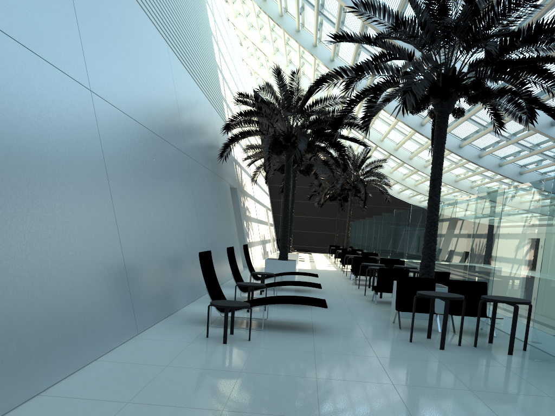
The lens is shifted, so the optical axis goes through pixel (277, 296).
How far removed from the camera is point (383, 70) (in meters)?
9.41

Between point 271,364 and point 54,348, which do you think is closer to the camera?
point 54,348

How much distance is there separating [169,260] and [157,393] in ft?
15.1

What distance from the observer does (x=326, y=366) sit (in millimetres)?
5588

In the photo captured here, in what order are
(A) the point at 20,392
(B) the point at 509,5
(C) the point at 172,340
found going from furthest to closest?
(B) the point at 509,5, (C) the point at 172,340, (A) the point at 20,392

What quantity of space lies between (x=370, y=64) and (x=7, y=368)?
28.1ft

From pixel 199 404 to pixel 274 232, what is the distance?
115 ft

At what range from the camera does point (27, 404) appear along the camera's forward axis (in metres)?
3.87

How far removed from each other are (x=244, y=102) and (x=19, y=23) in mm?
9737

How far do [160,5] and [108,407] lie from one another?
10221 millimetres

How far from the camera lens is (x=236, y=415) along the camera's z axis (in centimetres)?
394

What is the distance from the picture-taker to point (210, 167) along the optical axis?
13956 millimetres

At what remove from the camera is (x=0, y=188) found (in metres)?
4.01

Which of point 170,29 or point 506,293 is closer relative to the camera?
point 506,293

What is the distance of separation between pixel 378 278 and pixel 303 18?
14105 mm

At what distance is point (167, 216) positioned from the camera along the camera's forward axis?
8.83m

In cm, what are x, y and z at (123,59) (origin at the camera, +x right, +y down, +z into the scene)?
(-249, -383, 767)

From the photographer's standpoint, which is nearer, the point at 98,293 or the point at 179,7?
the point at 98,293

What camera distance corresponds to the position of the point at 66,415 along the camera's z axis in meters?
3.71

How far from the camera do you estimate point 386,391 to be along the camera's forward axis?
4.81 metres

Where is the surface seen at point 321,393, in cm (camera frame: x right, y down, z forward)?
(43, 96, 462)

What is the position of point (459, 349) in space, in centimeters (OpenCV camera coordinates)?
(269, 79, 697)

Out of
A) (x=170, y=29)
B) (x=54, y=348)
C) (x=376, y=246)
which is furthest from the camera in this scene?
(x=376, y=246)
